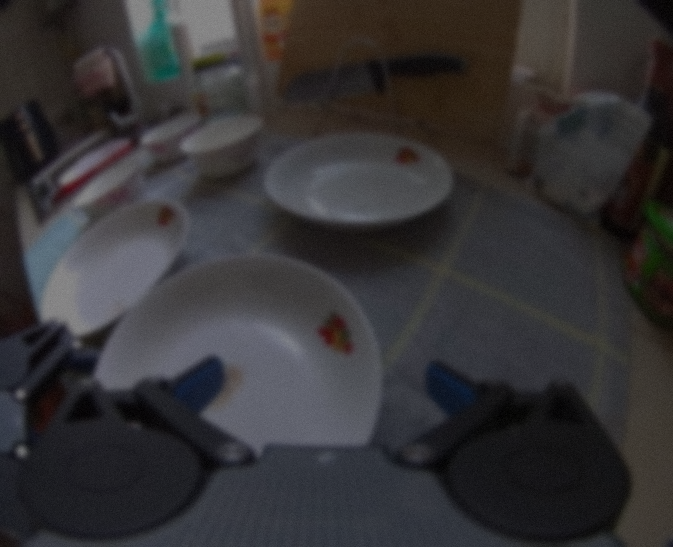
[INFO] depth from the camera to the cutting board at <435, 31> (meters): 0.259
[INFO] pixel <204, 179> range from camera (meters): 0.374
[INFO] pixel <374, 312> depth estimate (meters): 0.213
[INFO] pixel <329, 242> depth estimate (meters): 0.265
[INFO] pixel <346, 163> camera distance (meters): 0.340
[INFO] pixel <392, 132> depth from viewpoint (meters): 0.416
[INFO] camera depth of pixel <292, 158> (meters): 0.323
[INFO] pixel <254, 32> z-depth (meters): 0.381
